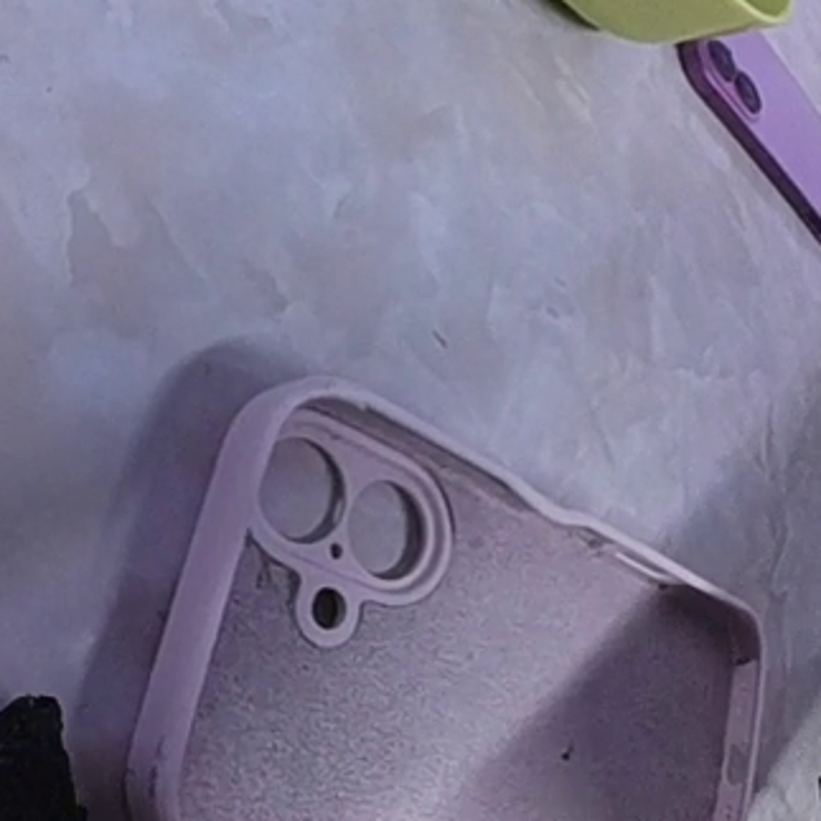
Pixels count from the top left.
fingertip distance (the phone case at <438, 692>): 0.052 m.
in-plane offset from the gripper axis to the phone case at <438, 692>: Left 0.001 m; down 0.036 m.
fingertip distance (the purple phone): 0.276 m.
